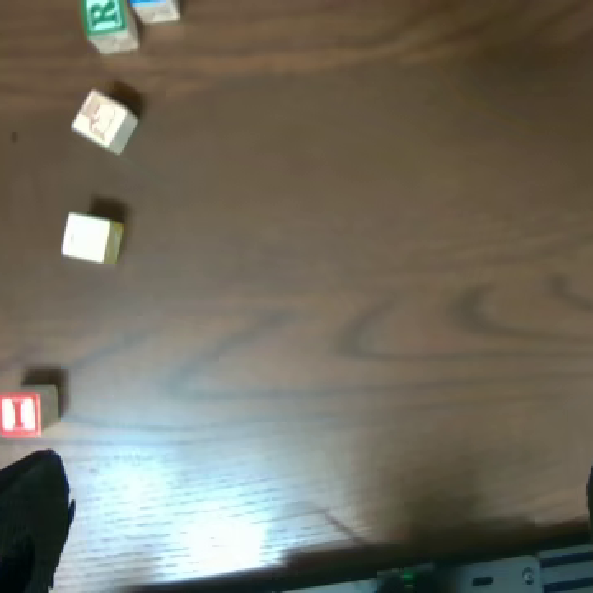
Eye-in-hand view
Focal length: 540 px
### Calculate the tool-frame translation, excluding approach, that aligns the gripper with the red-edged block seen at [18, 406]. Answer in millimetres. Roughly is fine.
217mm to the left; 160mm down.

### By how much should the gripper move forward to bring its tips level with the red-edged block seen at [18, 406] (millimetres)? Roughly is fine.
Approximately 240mm.

